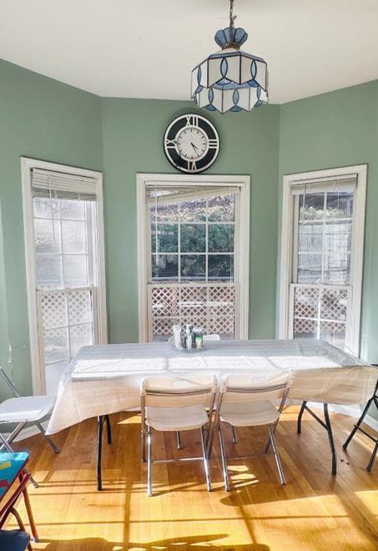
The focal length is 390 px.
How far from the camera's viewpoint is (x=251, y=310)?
4.43 meters

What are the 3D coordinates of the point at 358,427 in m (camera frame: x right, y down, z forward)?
(1.44, 1.29, 3.29)

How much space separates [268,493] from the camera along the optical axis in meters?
2.77

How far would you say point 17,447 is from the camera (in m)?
3.36

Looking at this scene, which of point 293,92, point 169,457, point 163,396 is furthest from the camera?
point 293,92

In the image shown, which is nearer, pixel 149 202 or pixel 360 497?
pixel 360 497

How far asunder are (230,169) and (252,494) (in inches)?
123

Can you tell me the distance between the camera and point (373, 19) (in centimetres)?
278

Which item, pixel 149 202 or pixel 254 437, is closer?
pixel 254 437

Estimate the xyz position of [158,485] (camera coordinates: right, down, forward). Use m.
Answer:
(-0.22, 1.56, 2.86)

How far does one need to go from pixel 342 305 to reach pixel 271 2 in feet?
9.20

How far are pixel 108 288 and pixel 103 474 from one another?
6.09 feet

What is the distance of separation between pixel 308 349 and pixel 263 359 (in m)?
0.48

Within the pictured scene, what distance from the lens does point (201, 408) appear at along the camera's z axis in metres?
2.99

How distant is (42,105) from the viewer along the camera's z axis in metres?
3.54

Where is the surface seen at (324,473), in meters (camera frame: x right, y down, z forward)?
(1.06, 1.55, 3.01)

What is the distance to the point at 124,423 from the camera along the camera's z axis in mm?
3822

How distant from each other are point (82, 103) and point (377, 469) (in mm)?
4194

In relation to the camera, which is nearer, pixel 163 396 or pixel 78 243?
pixel 163 396

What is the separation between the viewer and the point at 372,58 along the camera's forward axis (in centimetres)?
329

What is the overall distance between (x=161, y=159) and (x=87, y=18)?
1582mm

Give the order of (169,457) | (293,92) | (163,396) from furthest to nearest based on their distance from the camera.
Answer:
(293,92) → (169,457) → (163,396)

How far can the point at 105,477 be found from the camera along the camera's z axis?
2956 millimetres
